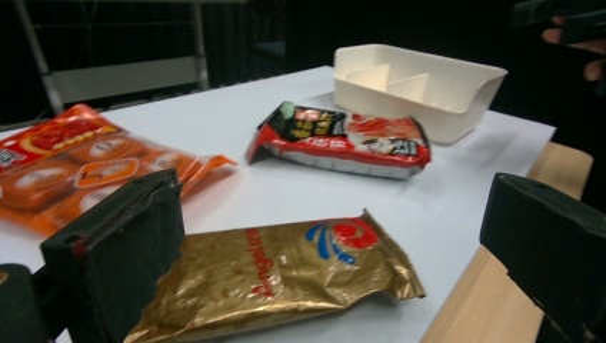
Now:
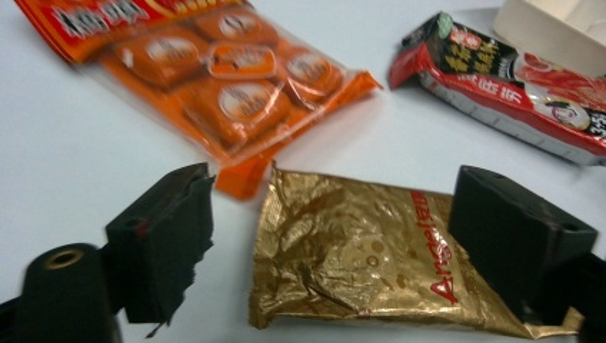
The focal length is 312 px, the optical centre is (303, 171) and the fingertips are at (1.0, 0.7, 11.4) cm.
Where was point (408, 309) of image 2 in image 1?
[229, 313]
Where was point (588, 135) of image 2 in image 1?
[392, 156]
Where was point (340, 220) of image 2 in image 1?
[180, 264]
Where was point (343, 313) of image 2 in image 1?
[172, 332]
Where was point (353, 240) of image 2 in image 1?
[188, 276]
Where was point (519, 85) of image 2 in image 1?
[344, 135]
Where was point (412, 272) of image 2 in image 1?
[236, 284]
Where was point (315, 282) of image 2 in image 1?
[155, 318]
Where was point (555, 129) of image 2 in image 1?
[371, 158]
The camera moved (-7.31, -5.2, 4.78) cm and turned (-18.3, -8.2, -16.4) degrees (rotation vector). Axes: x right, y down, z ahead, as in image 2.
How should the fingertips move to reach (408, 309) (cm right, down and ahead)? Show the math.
Match in image 1: (229, 313)
Lens distortion: small
Without the rotation = (229, 313) rotated by (18.3, 8.2, 16.4) degrees = (259, 186)
Disparity in x = 259 - 408 = -149 px
Pixels from centre = 259 - 303 = -44 px
Depth = (focal length · move right - pixels from centre · move ahead) / disparity = (312 · (-7.31) - (-44) · 4.78) / (-149) = (-2280.72 - (-210.32)) / (-149) = -2070.4 / (-149) = 13.9 cm
Right of the camera = (x - centre x) · depth / focal length = (408 - 303) · 13.9 / 312 = 4.7 cm
Down from the camera = (y - centre y) · depth / focal length = (309 - 171) · 13.9 / 312 = 6.1 cm
Offset = (right, down, depth) - fingertips = (4.7, 6.1, 13.9) - (1.0, 0.7, 11.4) = (3.7, 5.4, 2.5) cm
Would closing now pinch that exact spot? no
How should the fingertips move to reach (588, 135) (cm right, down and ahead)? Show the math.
Match in image 1: (392, 156)
Lens distortion: small
Without the rotation = (392, 156) rotated by (18.3, 8.2, 16.4) degrees = (465, 85)
Disparity in x = 465 - 588 = -123 px
Pixels from centre = 465 - 303 = 162 px
Depth = (focal length · move right - pixels from centre · move ahead) / disparity = (312 · (-7.31) - 162 · 4.78) / (-123) = (-2280.72 - 774.36) / (-123) = -3055.08 / (-123) = 24.8 cm
Right of the camera ≈ 22.9 cm
Down from the camera ≈ -3.0 cm
Offset = (right, down, depth) - fingertips = (22.9, -3.0, 24.8) - (1.0, 0.7, 11.4) = (21.9, -3.7, 13.4) cm
Would closing now pinch that exact spot? no
